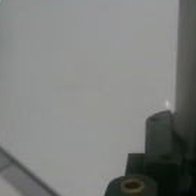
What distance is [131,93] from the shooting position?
0.22 meters

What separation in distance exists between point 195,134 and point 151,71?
134 millimetres

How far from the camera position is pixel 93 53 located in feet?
0.86

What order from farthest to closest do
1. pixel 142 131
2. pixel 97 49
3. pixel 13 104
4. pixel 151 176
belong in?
1. pixel 13 104
2. pixel 97 49
3. pixel 142 131
4. pixel 151 176

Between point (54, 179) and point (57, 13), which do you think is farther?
point (57, 13)

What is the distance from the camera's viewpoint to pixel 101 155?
219 mm

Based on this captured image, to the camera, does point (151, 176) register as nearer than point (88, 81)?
Yes

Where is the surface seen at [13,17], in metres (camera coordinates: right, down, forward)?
(-0.087, -0.085, 0.360)

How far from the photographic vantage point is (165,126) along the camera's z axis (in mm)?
94

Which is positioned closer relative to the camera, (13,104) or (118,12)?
(118,12)

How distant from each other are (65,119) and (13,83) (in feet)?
0.29

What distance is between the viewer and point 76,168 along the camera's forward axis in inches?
9.06

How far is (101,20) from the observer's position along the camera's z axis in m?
0.27

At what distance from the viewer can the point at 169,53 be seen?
0.21m

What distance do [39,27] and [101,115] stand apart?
13.5cm

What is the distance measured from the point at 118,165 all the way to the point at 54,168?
0.06 m

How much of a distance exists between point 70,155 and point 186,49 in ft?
0.59

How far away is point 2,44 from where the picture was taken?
354 millimetres

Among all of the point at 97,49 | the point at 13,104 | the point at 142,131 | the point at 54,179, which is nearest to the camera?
the point at 142,131

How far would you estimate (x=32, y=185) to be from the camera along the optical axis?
291mm

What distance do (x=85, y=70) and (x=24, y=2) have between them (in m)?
0.14

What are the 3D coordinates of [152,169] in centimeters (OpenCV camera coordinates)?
(1.4, 1.8, 7.6)

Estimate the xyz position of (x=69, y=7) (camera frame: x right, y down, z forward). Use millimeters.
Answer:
(-25, -83, 304)
